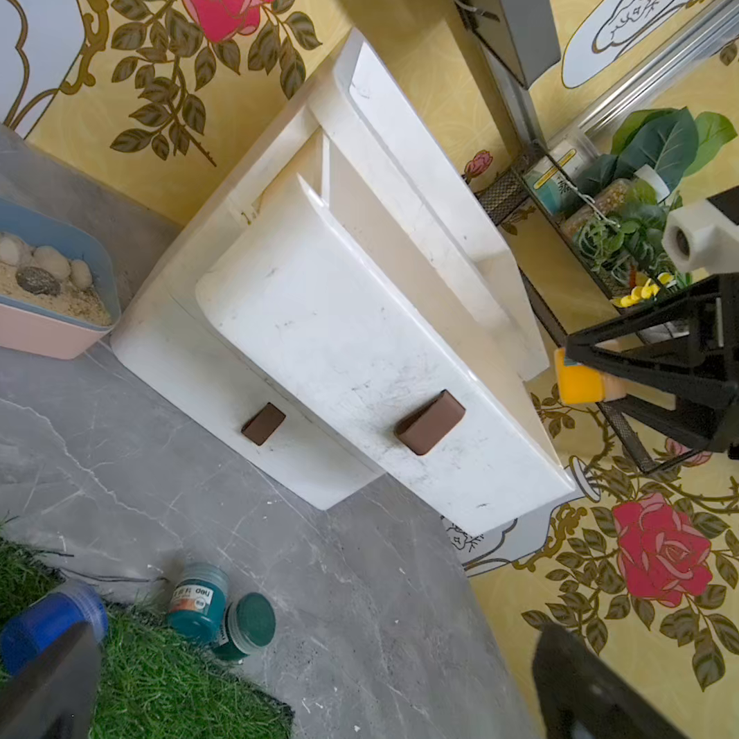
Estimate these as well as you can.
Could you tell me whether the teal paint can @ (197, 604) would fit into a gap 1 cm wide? No.
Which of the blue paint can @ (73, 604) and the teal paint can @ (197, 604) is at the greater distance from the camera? The teal paint can.
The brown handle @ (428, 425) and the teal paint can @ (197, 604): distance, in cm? About 16.9 cm.
